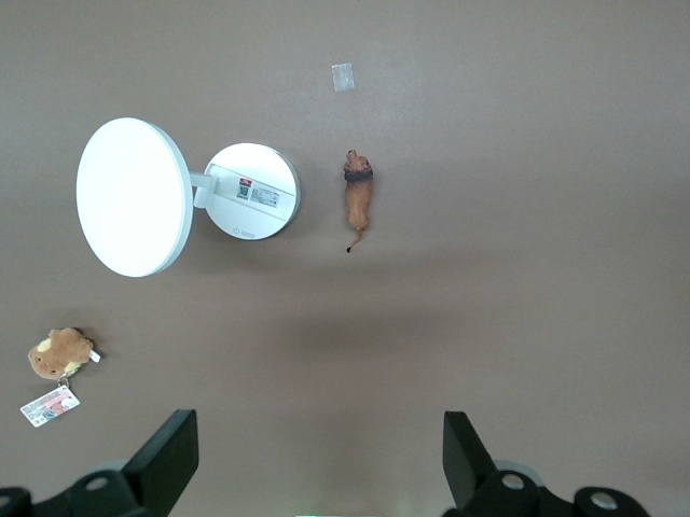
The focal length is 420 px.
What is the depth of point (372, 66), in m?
0.500
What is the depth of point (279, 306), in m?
0.572
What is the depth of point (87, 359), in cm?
58.9
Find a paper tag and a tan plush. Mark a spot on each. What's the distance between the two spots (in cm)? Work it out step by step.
Paper tag: pixel (46, 408), depth ~ 61.7 cm
Tan plush: pixel (63, 352), depth ~ 57.3 cm
Difference in the image plane ~ 10.8 cm
Depth difference = 61.7 - 57.3 = 4.4 cm
Distance = sqrt(difference in the image plane**2 + depth difference**2) = sqrt(10.8**2 + 4.4**2) = 11.7 cm
